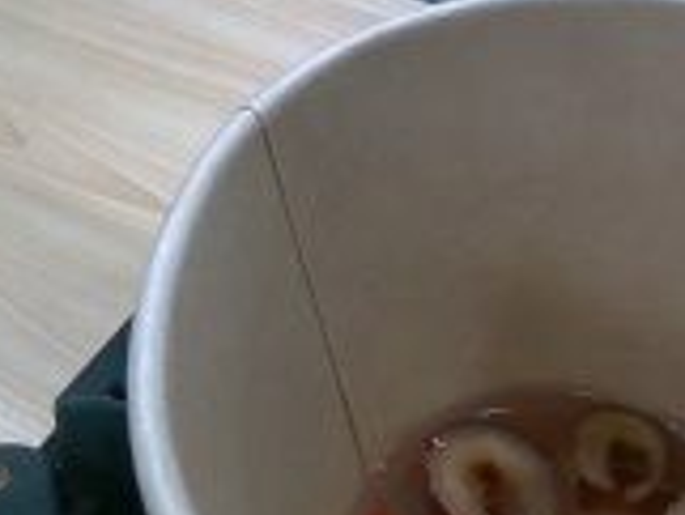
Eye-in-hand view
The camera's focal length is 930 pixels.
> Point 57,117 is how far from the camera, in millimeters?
About 384 millimeters from the camera.
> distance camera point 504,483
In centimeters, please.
It's 12.6 centimeters away.
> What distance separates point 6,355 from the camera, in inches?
Depth: 11.8 inches.
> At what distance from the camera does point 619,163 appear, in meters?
It's 0.111 meters away.
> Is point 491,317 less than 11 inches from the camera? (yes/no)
Yes
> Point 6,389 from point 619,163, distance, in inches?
The distance is about 9.0 inches.
